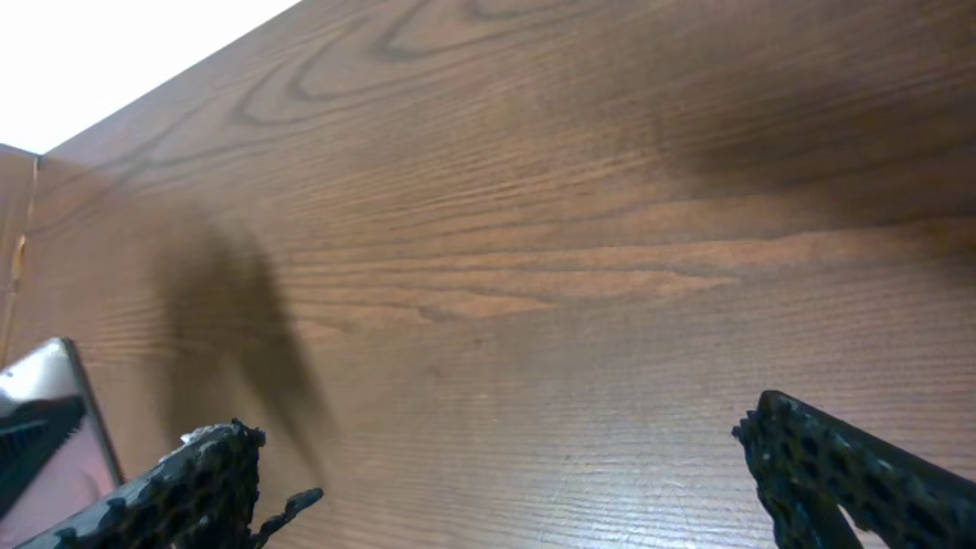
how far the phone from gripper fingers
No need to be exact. 33 centimeters.
